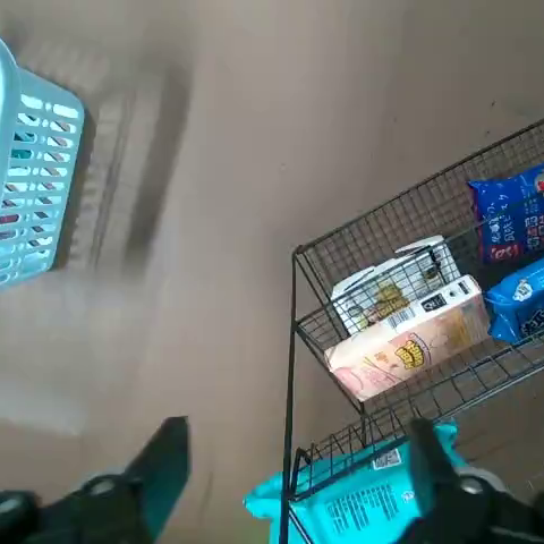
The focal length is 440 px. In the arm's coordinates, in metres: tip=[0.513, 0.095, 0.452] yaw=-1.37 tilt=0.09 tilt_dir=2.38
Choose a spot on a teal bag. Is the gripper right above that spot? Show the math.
Teal bag: pixel (347, 499)
Spot straight below the gripper: (344, 260)
Error right in the image ≈ 0.015 m
Error up in the image ≈ -0.073 m
Image right, in the arm's axes = (cos(yaw), sin(yaw)) = (cos(-1.37), sin(-1.37)) = (0.199, -0.980)
Image up, in the arm's axes = (-sin(yaw), cos(yaw)) = (0.980, 0.199)
Move = error right × image right + error up × image up = 0.015 × (0.199, -0.980) + (-0.073) × (0.980, 0.199) = (-0.069, -0.029) m
New position = tip + move = (0.513, 0.095) + (-0.069, -0.029) = (0.444, 0.066) m
Length of the move = √((-0.069)² + (-0.029)²) = 0.075 m
Lined up (within 0.02 m)? 0.075 ≥ 0.02, so no
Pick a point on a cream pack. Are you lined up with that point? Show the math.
Cream pack: pixel (409, 341)
Spot straight below the gripper: (344, 260)
Error right in the image ≈ 0.066 m
Error up in the image ≈ -0.050 m
Image right, in the arm's axes = (cos(yaw), sin(yaw)) = (cos(-1.37), sin(-1.37)) = (0.199, -0.980)
Image up, in the arm's axes = (-sin(yaw), cos(yaw)) = (0.980, 0.199)
Move = error right × image right + error up × image up = 0.066 × (0.199, -0.980) + (-0.050) × (0.980, 0.199) = (-0.036, -0.075) m
New position = tip + move = (0.513, 0.095) + (-0.036, -0.075) = (0.477, 0.020) m
Length of the move = √((-0.036)² + (-0.075)²) = 0.083 m
Lined up (within 0.02 m)? 0.083 ≥ 0.02, so no
